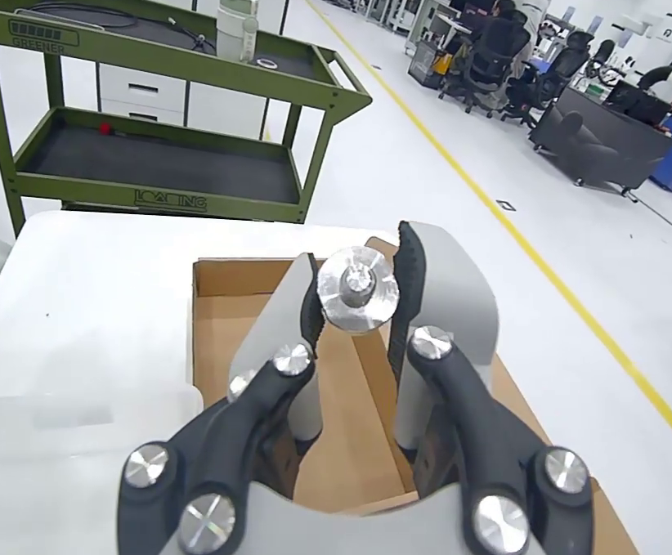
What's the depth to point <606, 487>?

115.6 cm

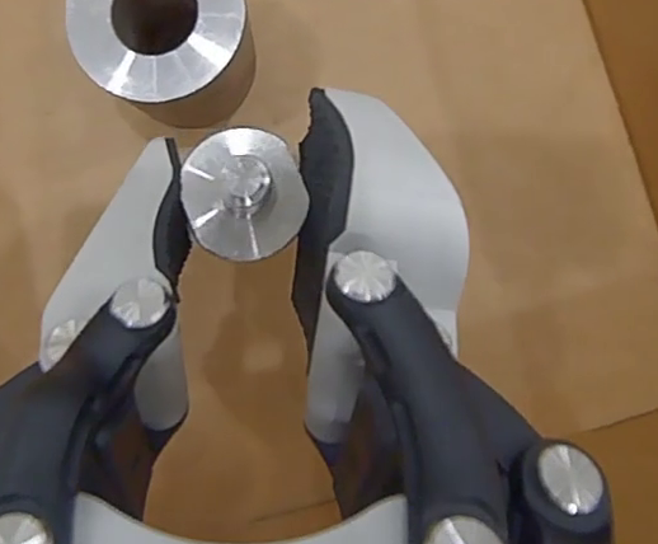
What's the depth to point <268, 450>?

17.6 cm

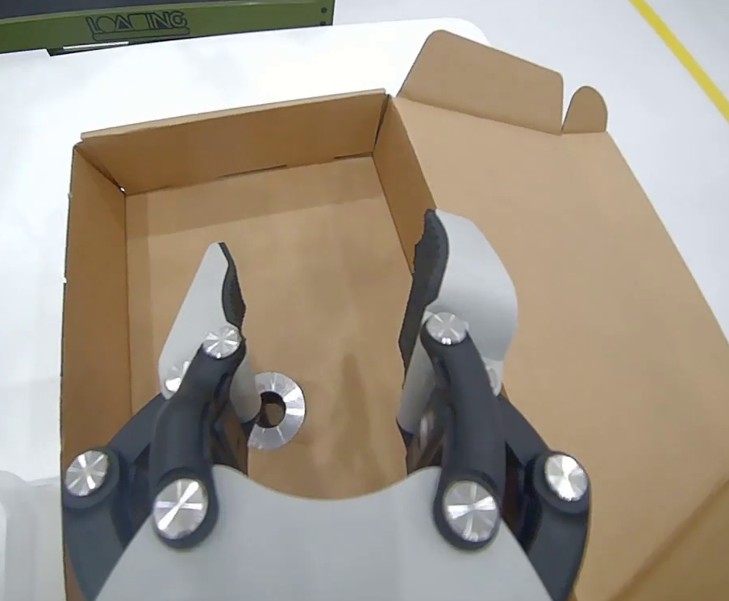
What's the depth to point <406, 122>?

25.1 cm

